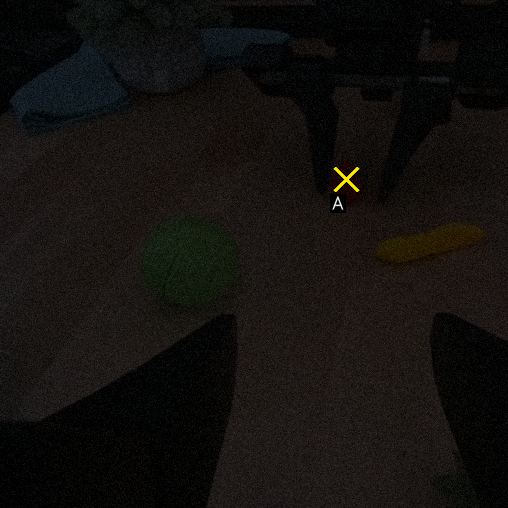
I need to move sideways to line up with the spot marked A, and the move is 28 mm to the right.
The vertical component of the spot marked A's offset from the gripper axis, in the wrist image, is 1 mm up.
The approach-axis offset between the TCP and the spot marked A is 207 mm.
